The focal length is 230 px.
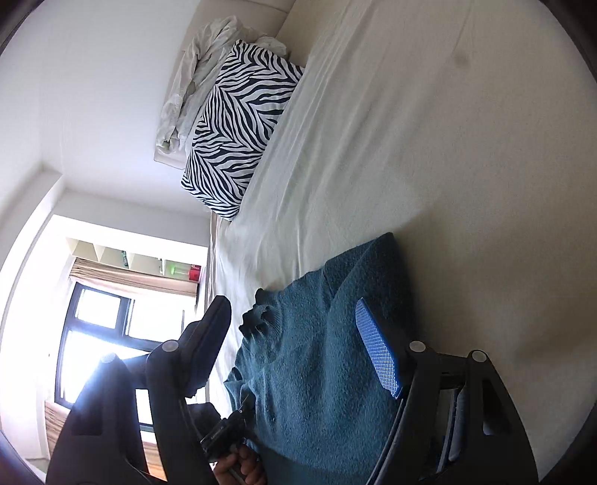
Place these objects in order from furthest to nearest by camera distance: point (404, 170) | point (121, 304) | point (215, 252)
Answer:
point (121, 304)
point (215, 252)
point (404, 170)

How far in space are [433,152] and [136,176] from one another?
2705 mm

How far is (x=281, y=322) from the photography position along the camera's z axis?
0.322 m

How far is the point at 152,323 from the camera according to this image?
247.1 cm

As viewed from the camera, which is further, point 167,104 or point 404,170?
point 167,104

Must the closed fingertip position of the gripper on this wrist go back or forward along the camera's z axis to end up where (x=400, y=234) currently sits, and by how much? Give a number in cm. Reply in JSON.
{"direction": "forward", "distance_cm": 3.2}

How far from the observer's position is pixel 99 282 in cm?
225.0

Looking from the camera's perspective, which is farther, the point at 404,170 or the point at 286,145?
the point at 286,145

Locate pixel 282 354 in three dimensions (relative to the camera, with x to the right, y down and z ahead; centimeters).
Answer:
(-1.1, 15.2, 28.4)

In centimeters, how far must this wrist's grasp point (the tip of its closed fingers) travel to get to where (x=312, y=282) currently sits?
12.8

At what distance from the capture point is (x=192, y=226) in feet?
8.035

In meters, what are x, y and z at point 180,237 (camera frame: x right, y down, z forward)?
(-1.191, -0.046, 2.304)

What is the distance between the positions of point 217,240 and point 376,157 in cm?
102.5

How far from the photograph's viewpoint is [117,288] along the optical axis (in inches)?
92.47

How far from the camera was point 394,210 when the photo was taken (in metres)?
0.172

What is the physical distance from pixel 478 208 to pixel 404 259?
67 mm

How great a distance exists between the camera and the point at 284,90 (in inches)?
22.00

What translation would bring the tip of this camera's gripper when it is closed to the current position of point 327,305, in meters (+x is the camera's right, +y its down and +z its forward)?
(0.034, 0.027, 0.091)

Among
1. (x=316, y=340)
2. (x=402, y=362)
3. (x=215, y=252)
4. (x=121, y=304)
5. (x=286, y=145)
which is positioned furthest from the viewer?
(x=121, y=304)

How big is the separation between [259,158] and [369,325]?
28.54 inches

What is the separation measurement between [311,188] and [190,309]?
2959 millimetres

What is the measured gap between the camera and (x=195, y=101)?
75.8cm

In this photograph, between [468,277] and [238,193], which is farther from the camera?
[238,193]

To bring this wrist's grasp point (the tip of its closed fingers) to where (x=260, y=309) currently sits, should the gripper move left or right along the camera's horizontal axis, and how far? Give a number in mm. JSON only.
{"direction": "left", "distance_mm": 55}

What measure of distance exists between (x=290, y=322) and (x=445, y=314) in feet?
0.713

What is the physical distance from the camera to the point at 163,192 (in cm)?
226.3

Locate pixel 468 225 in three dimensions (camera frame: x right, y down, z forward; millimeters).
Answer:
(106, -9, 109)
